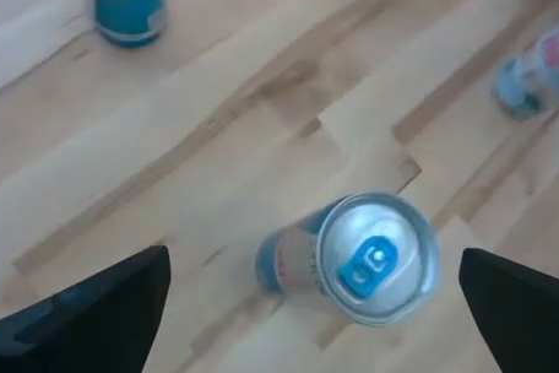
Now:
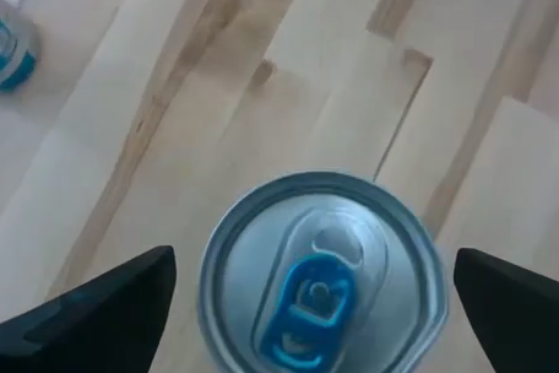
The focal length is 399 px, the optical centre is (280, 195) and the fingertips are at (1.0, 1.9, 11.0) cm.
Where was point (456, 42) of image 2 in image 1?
[439, 166]
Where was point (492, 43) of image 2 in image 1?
[460, 177]
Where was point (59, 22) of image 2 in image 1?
[186, 21]
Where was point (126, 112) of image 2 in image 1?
[207, 106]
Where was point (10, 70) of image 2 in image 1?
[142, 36]
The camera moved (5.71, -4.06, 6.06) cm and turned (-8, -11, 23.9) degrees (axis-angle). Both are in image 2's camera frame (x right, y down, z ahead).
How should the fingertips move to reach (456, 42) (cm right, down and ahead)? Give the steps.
Match in image 1: (439, 166)
Lens distortion: small
Corrected for the turn = (439, 166) rotated by (8, 11, -23.9) degrees = (499, 16)
Disparity in x = 499 - 456 = 43 px
Pixels from centre = 499 - 280 = 219 px
Depth = (focal length * move right - pixels from centre * move ahead) / disparity = (399 * 5.71 - 219 * 6.06) / 43 = (2278.29 - 1327.14) / 43 = 951.15 / 43 = 22.1 cm
Right of the camera: about 9.9 cm
Down from the camera: about -8.6 cm
Offset = (right, down, depth) - fingertips = (9.9, -8.6, 22.1) - (1.0, 1.9, 11.0) = (8.9, -10.5, 11.1) cm
Would the fingertips close on that exact spot? no
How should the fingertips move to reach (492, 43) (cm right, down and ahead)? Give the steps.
Match in image 1: (460, 177)
Lens distortion: small
Corrected for the turn = (460, 177) rotated by (8, 11, -23.9) degrees = (528, 17)
Disparity in x = 528 - 492 = 36 px
Pixels from centre = 528 - 280 = 248 px
Depth = (focal length * move right - pixels from centre * move ahead) / disparity = (399 * 5.71 - 248 * 6.06) / 36 = (2278.29 - 1502.88) / 36 = 775.41 / 36 = 21.5 cm
Right of the camera: about 11.6 cm
Down from the camera: about -8.3 cm
Offset = (right, down, depth) - fingertips = (11.6, -8.3, 21.5) - (1.0, 1.9, 11.0) = (10.6, -10.2, 10.5) cm
Would the fingertips close on that exact spot? no
